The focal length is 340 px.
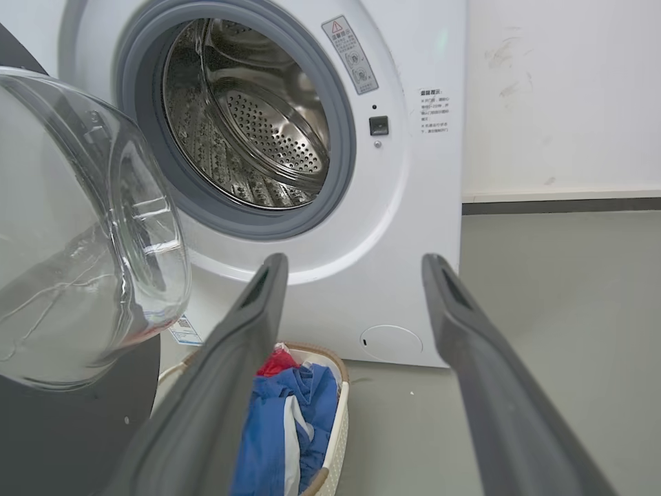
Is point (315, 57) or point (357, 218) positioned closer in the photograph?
point (315, 57)

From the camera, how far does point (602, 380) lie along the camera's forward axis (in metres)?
0.579

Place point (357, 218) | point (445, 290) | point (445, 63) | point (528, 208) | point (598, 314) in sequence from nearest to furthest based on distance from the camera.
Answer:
point (445, 290) → point (445, 63) → point (357, 218) → point (598, 314) → point (528, 208)

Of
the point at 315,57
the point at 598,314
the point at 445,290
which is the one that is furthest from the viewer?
the point at 598,314

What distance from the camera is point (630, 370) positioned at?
0.580m

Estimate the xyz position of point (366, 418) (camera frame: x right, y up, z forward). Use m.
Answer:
(0.065, -0.311, 0.619)

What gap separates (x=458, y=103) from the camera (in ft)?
1.164

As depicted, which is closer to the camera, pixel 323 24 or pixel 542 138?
pixel 323 24

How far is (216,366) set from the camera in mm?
75

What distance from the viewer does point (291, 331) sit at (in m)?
0.665

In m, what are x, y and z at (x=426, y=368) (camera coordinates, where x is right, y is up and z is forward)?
(0.192, -0.241, 0.674)

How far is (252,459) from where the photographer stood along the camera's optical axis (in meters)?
0.475

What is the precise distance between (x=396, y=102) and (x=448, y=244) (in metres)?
0.199

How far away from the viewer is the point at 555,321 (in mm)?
700

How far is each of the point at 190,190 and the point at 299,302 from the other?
0.265m

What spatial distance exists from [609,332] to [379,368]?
475mm

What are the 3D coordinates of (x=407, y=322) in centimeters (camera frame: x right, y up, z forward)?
(13.2, -12.7, 57.9)

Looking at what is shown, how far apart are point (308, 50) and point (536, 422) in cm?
41.4

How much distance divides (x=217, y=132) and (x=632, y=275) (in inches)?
41.49

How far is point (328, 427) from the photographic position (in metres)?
0.532

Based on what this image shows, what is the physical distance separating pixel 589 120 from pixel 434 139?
741mm

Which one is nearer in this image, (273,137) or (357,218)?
(357,218)

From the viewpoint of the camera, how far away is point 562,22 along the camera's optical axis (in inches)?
28.88
